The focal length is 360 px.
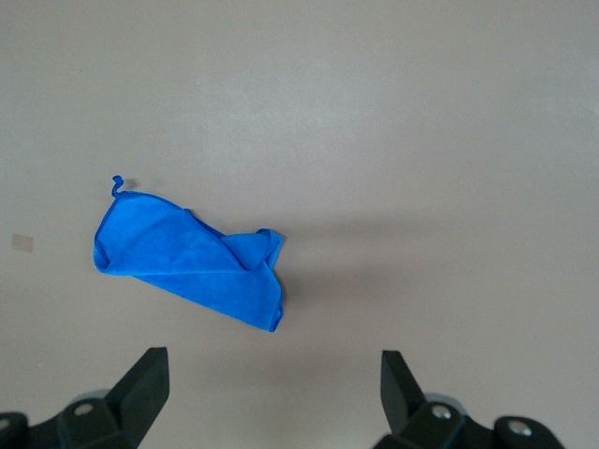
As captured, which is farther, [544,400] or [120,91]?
[544,400]

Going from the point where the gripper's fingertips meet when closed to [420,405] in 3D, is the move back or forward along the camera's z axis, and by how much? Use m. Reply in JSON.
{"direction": "back", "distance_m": 0.052}

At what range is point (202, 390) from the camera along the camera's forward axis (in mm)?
565

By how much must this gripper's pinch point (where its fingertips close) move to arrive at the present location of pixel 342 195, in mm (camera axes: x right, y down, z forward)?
(68, -104, 354)

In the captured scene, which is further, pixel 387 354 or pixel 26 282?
pixel 26 282

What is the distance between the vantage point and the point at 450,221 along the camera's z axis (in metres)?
0.525

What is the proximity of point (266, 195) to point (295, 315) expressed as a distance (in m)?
0.187

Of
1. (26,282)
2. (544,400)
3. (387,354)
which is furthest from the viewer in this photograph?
(544,400)

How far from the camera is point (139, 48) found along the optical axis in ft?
1.586

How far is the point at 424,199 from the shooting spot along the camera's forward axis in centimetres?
52.0

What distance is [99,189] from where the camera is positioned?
51.5 centimetres

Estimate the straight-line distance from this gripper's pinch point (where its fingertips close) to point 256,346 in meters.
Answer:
0.415

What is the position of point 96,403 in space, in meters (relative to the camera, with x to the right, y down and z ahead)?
(-0.061, 0.053, 0.107)

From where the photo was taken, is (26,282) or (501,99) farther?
(26,282)

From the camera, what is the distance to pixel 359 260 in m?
0.534

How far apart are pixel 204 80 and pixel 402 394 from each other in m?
0.482

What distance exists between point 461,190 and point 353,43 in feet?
0.836

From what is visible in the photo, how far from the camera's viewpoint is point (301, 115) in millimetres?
500

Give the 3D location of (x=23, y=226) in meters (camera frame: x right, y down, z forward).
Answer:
(-0.404, 0.001, 0.521)

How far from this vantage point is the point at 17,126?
1.635 ft

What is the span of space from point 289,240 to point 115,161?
27.1 centimetres

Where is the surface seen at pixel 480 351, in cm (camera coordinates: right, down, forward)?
(27.7, 19.5, 55.8)

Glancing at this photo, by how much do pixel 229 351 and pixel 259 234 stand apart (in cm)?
19.2

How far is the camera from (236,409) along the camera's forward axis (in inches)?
22.44

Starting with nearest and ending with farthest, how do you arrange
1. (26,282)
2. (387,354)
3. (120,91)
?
(387,354) < (120,91) < (26,282)

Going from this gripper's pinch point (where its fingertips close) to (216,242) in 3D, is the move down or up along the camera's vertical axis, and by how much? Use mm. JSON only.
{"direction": "up", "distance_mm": 36}

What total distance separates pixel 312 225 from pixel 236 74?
0.233 m
